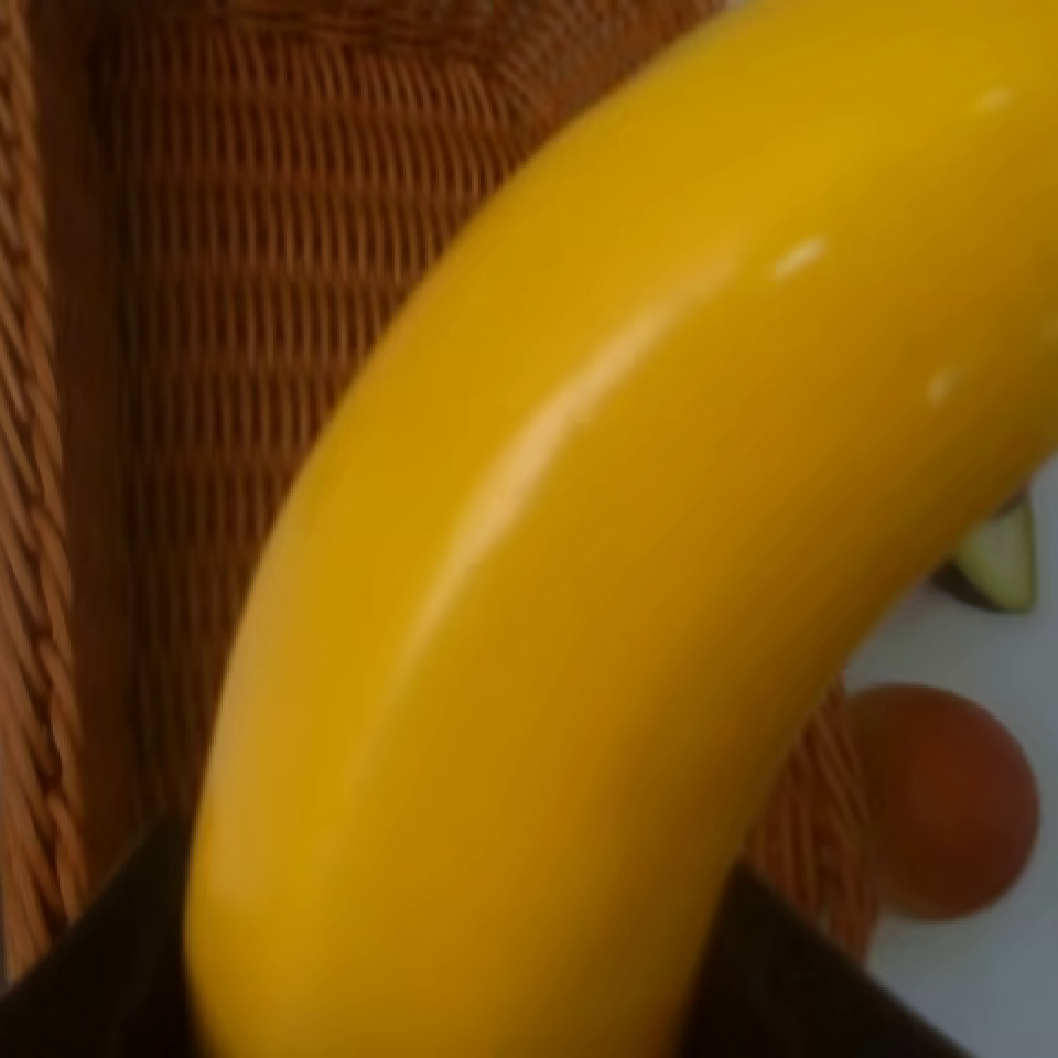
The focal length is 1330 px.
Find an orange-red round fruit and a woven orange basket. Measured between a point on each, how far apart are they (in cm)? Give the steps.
Orange-red round fruit: at (953, 792), depth ≈ 32.2 cm
Woven orange basket: at (217, 186), depth ≈ 33.0 cm
Gap across the image ≈ 23.0 cm
Depth gap = 33.0 − 32.2 = 0.8 cm
Straight-line distance = √(gap across the image² + depth gap²) = √(23.0² + 0.8²) = 23.0 cm
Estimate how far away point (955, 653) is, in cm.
38.6
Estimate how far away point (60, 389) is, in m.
0.258
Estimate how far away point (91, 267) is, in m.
0.294
